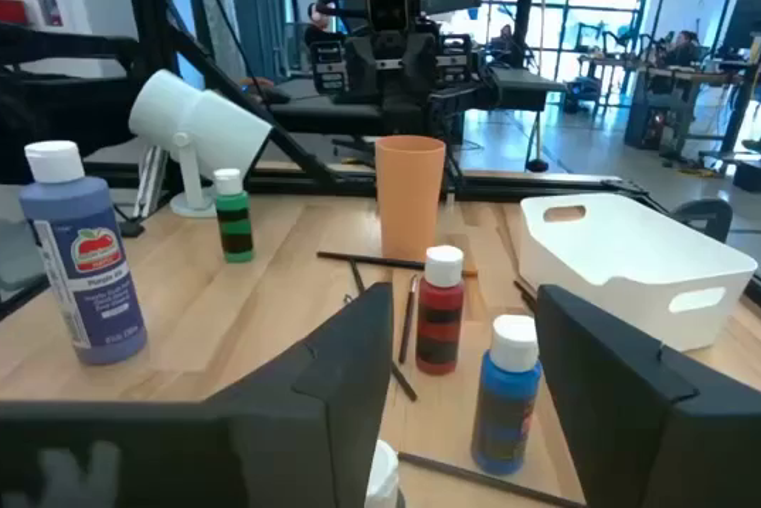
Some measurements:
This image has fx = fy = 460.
Operator: In a top-to-bottom list of what's in the photo, would the red bottle at pixel <442, 310> be placed ahead of the blue bottle at pixel <506, 395>?
Robot: yes
Operator: If the items were listed from top to bottom as they appear in the image, would the blue bottle at pixel <506, 395> come before the red bottle at pixel <442, 310>?
Robot: no
Operator: If the photo were flipped horizontally, which side would the blue bottle at pixel <506, 395> be on, left or right?
Robot: left
